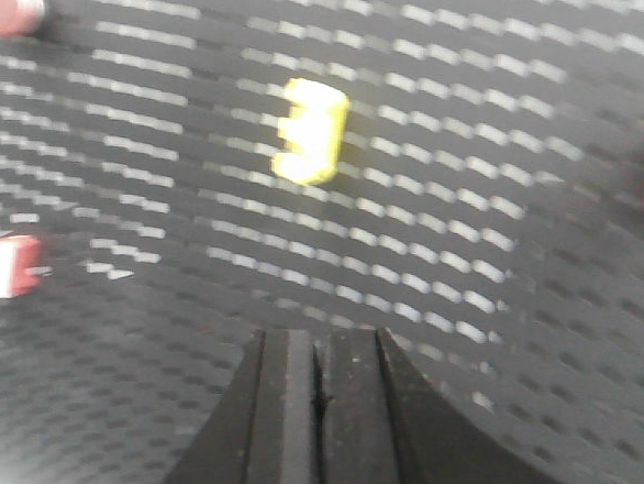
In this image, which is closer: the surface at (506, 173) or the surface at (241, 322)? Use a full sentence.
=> Comparing how far the surface at (506, 173) and the surface at (241, 322) are from the camera, the nearer is the surface at (506, 173).
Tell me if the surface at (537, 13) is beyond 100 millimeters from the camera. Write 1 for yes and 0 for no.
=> 1
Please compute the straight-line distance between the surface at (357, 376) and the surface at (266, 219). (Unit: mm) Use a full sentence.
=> The distance from the surface at (357, 376) to the surface at (266, 219) is 219 millimeters.
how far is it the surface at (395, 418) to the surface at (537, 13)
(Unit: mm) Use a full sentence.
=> The distance of the surface at (395, 418) from the surface at (537, 13) is about 231 millimeters.
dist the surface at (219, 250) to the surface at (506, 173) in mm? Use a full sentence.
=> Measured point to point, the surface at (219, 250) and the surface at (506, 173) are 165 millimeters apart.
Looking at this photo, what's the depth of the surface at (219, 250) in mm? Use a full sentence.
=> Looking through the camera, the surface at (219, 250) is about 322 millimeters away.
